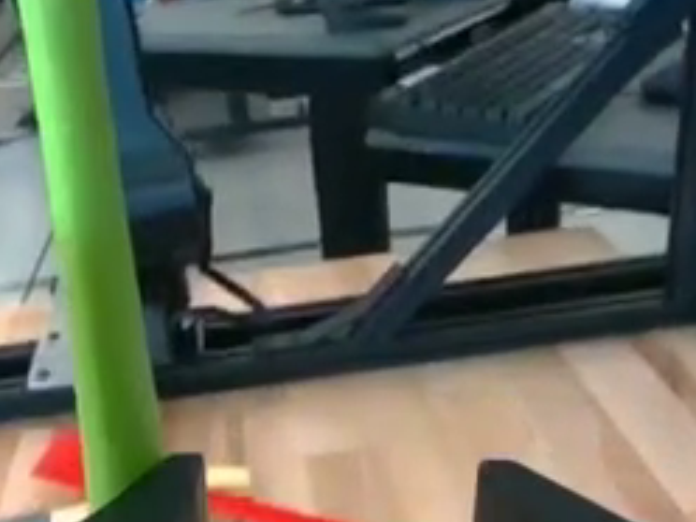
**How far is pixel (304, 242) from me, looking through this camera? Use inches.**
The depth is 109.2 in.

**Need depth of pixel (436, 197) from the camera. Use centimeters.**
It's roughly 84.9 cm from the lens.

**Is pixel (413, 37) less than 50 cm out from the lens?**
No.

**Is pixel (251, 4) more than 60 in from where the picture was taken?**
No.

